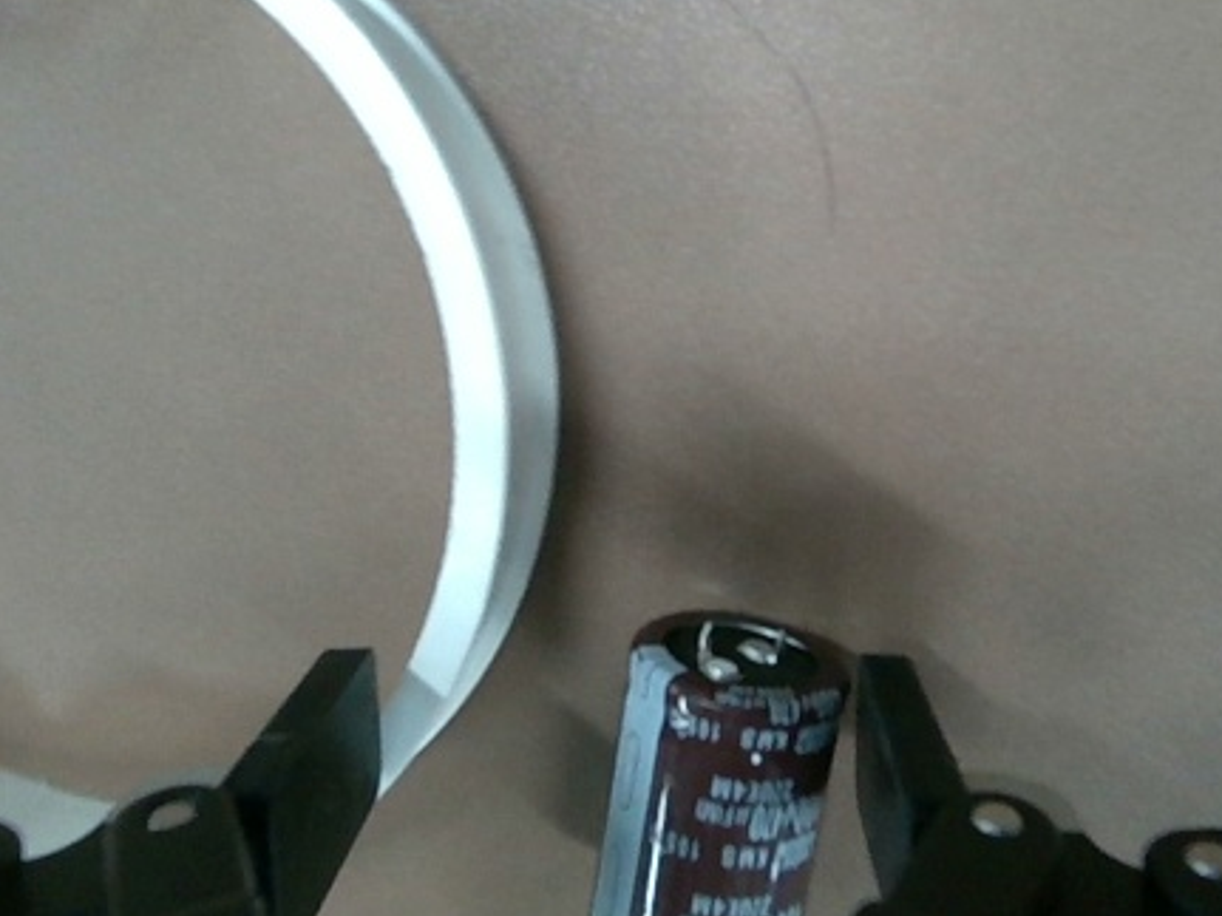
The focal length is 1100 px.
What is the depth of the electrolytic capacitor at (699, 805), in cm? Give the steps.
Real size ≈ 2.7 cm
Edges: (612, 792), (816, 823)
Size in the image = sqrt((816 - 612)^2 + (823 - 792)^2) = 206 px
Depth = focal length * real size / size in the image = 1100 * 2.7 / 206 = 14.4 cm
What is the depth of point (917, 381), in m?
0.16
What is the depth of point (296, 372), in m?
0.18
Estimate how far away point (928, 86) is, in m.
0.15
